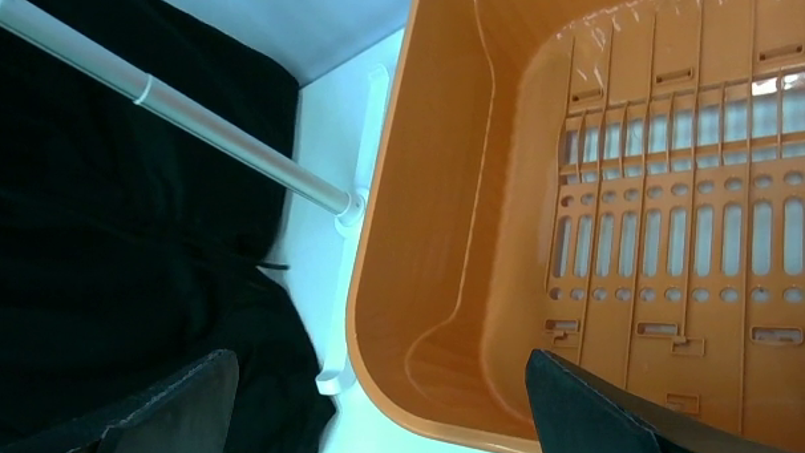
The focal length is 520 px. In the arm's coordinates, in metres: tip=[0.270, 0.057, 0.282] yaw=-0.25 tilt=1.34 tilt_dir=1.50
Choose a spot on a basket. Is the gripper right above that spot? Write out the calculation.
Basket: pixel (593, 210)
Going straight down, the gripper lands at: (617, 450)
Gap right in the image ≈ 0.016 m, after correcting for the viewing angle (in raw pixels, the point is left of the landing spot)
Gap up in the image ≈ 0.172 m
Image right, in the arm's axes = (cos(yaw), sin(yaw)) = (cos(-0.25), sin(-0.25)) = (0.969, -0.247)
Image up, in the arm's axes = (-sin(yaw), cos(yaw)) = (0.247, 0.969)
Move = gap right × image right + gap up × image up = 0.016 × (0.969, -0.247) + 0.172 × (0.247, 0.969) = (0.058, 0.163) m
New position = tip + move = (0.270, 0.057) + (0.058, 0.163) = (0.328, 0.220) m
Distance to move = √(0.058² + 0.163²) = 0.173 m
Lined up (within 0.02 m)? 0.173 ≥ 0.02, so no
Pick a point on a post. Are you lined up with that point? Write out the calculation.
Post: pixel (154, 97)
Going straight down, the gripper lands at: (617, 450)
Gap right in the image ≈ -0.210 m
Gap up in the image ≈ 0.233 m
Image right, in the arm's axes = (cos(yaw), sin(yaw)) = (cos(-0.25), sin(-0.25)) = (0.969, -0.247)
Image up, in the arm's axes = (-sin(yaw), cos(yaw)) = (0.247, 0.969)
Move = gap right × image right + gap up × image up = -0.210 × (0.969, -0.247) + 0.233 × (0.247, 0.969) = (-0.146, 0.278) m
New position = tip + move = (0.270, 0.057) + (-0.146, 0.278) = (0.124, 0.335) m
Distance to move = √((-0.146)² + 0.278²) = 0.314 m
Lined up (within 0.02 m)? 0.314 ≥ 0.02, so no
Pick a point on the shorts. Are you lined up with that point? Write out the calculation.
Shorts: pixel (101, 237)
Going straight down, the gripper lands at: (617, 450)
Gap right in the image ≈ -0.351 m
Gap up in the image ≈ 0.188 m
Image right, in the arm's axes = (cos(yaw), sin(yaw)) = (cos(-0.25), sin(-0.25)) = (0.969, -0.247)
Image up, in the arm's axes = (-sin(yaw), cos(yaw)) = (0.247, 0.969)
Move = gap right × image right + gap up × image up = -0.351 × (0.969, -0.247) + 0.188 × (0.247, 0.969) = (-0.294, 0.269) m
New position = tip + move = (0.270, 0.057) + (-0.294, 0.269) = (-0.024, 0.326) m
Distance to move = √((-0.294)² + 0.269²) = 0.398 m
Lined up (within 0.02 m)? 0.398 ≥ 0.02, so no
